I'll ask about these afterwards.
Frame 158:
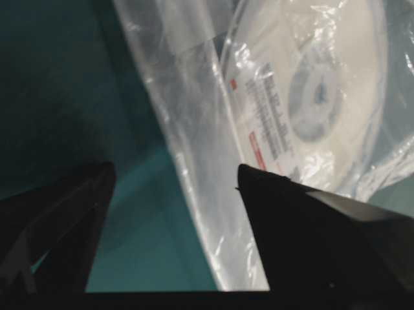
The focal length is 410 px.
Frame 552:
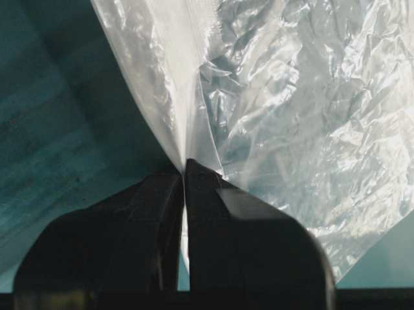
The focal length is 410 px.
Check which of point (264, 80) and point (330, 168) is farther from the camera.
Point (330, 168)
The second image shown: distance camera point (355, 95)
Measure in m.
0.196 meters
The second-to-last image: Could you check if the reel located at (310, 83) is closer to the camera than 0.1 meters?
No
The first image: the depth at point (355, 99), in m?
0.261 meters
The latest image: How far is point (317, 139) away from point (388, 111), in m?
0.046 meters
